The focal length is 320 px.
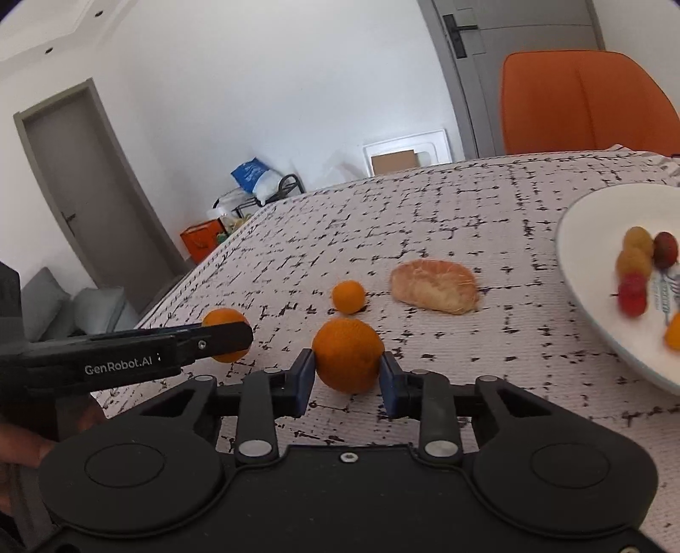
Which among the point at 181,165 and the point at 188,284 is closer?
the point at 188,284

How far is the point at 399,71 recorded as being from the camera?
4.323 ft

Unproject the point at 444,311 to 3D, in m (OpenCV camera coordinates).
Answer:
(0.063, 0.020, 0.203)

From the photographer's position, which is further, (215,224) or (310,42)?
(215,224)

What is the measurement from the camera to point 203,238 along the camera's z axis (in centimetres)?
232.0

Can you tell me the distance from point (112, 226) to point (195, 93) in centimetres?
121.8

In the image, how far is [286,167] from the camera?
188.8cm

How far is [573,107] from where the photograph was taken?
1.554 feet

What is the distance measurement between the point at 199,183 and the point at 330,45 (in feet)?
4.68

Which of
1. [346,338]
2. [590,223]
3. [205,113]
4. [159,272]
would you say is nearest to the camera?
[346,338]

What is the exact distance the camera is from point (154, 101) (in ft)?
5.86

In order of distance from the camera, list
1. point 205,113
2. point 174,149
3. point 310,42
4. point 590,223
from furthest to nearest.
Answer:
point 174,149 → point 205,113 → point 310,42 → point 590,223

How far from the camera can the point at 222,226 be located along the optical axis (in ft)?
6.91

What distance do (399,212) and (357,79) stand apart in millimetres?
1441

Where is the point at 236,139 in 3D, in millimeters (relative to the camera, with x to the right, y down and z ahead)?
(-738, -925, 1850)

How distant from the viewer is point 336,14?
1.19 metres

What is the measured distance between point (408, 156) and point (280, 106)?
803 mm

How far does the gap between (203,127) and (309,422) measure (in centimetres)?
225.4

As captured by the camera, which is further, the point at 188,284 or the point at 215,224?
the point at 215,224

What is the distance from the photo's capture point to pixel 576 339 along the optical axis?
14.5 cm

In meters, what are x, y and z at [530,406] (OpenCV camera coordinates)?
(0.048, 0.033, 0.070)

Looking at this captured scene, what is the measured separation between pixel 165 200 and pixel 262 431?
9.356 ft

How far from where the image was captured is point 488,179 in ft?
1.10
